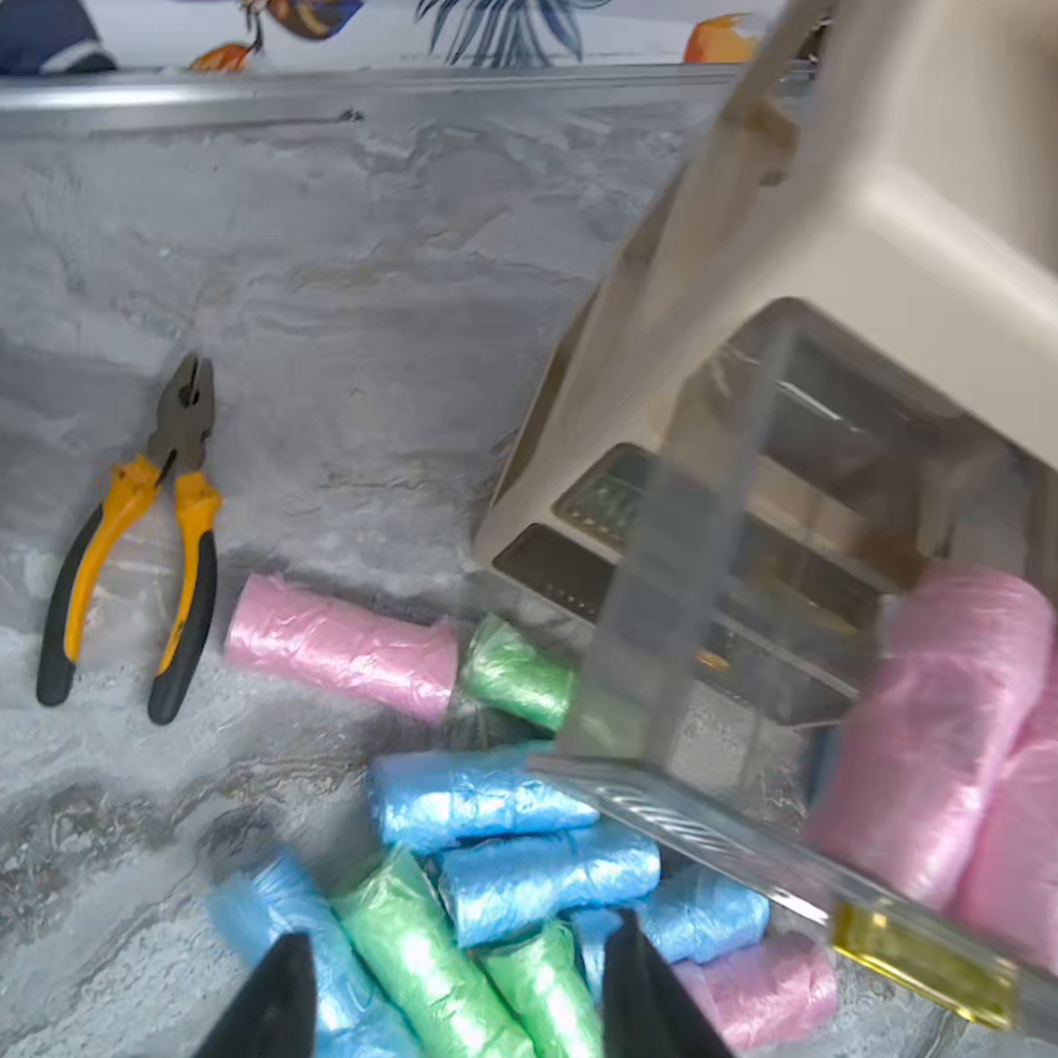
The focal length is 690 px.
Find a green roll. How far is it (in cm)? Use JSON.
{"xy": [477, 1048], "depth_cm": 27.8}
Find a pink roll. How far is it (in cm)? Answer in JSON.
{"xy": [935, 720], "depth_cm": 18.9}
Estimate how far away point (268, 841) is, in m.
0.304
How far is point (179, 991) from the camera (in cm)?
27.9
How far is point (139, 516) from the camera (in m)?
0.314
